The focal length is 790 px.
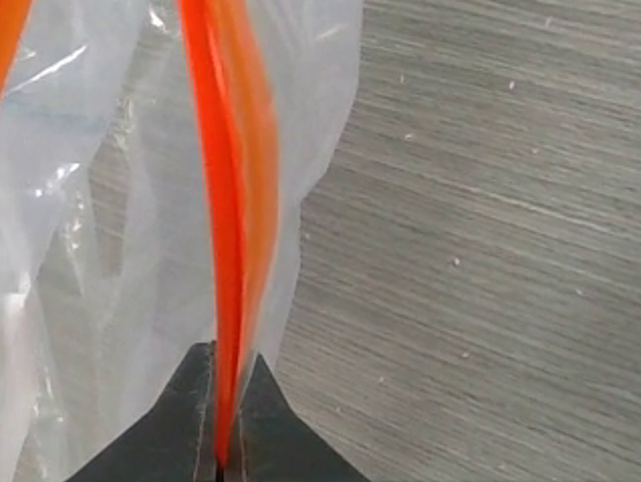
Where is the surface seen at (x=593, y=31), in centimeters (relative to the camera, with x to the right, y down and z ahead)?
(10.0, -7.7, 30.7)

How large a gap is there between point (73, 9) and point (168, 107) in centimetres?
8.3

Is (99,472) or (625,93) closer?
(99,472)

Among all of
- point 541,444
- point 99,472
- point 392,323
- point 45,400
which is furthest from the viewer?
point 45,400

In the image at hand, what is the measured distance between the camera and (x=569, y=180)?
0.299 m

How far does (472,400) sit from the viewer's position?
0.968 feet

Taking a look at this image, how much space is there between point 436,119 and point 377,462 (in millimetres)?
135

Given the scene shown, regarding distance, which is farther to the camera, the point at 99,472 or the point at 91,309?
the point at 91,309

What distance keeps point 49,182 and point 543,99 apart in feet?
0.736

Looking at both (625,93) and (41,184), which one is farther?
(41,184)

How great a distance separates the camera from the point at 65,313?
0.356 metres

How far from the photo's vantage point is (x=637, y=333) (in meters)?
0.282

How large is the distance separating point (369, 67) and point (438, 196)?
6.3 centimetres

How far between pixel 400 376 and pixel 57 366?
15.8 cm

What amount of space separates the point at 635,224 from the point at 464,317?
0.220ft

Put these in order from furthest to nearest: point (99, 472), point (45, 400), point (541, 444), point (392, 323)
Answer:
point (45, 400), point (392, 323), point (541, 444), point (99, 472)

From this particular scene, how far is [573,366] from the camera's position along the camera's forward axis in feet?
0.941

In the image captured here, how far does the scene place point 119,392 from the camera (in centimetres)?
33.8

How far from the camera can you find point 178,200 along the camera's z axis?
0.345 metres

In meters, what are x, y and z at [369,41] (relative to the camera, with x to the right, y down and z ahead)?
(0.020, -0.082, 0.335)

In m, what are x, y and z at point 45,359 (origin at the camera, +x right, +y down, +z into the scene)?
(-0.127, 0.055, 0.354)

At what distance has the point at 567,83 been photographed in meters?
0.306

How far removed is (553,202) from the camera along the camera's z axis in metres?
0.300
